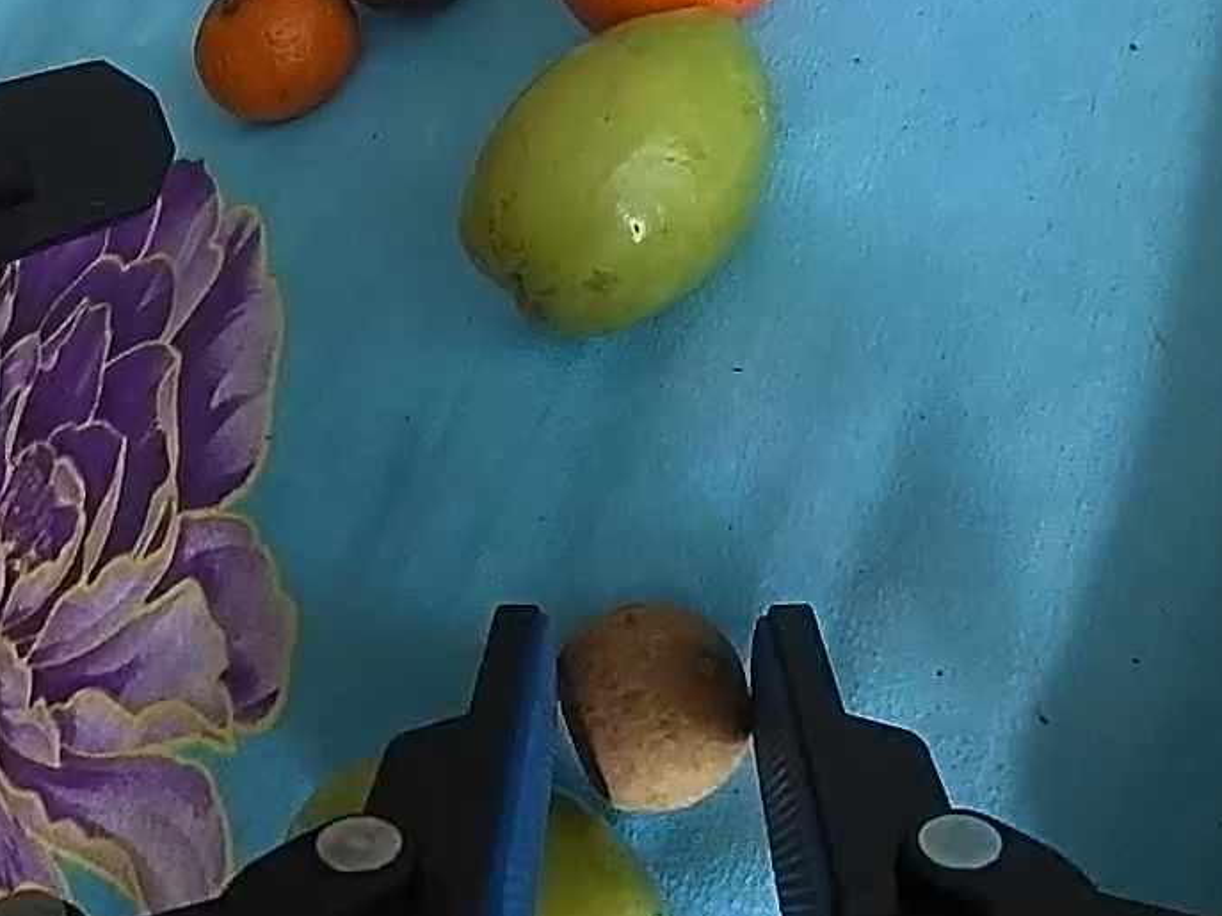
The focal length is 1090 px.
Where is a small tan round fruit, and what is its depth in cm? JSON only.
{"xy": [650, 680], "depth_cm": 12.2}
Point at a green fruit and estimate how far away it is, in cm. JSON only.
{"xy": [621, 175], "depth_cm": 14.1}
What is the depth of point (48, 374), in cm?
21.7
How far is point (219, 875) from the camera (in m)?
0.15
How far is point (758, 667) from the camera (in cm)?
11.2
